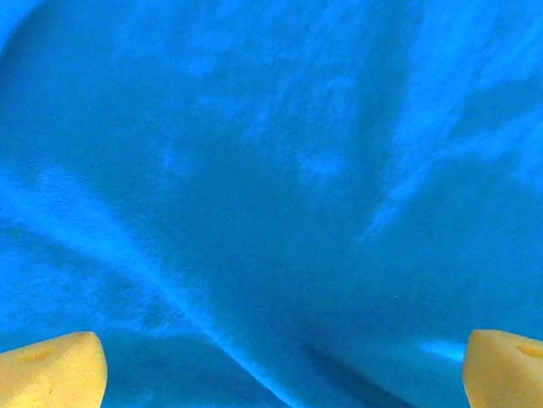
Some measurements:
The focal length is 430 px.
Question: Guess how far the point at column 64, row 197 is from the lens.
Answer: The camera is separated from the point at column 64, row 197 by 4.4 inches.

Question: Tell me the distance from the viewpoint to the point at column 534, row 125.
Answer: From where the picture was taken, the point at column 534, row 125 is about 4.4 inches away.

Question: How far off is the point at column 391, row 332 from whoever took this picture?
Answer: The depth of the point at column 391, row 332 is 4.7 inches.

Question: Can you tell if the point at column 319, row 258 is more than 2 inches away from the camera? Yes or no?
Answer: Yes.

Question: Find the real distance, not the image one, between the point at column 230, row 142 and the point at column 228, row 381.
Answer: Taking depth into account, the point at column 230, row 142 and the point at column 228, row 381 are 2.6 inches apart.

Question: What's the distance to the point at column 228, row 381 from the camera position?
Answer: In this image, the depth of the point at column 228, row 381 is roughly 4.8 inches.

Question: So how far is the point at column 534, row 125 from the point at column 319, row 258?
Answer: Straight-line distance, the point at column 534, row 125 to the point at column 319, row 258: 2.6 inches.

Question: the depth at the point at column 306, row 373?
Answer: The point at column 306, row 373 has a depth from the camera of 4.8 inches.

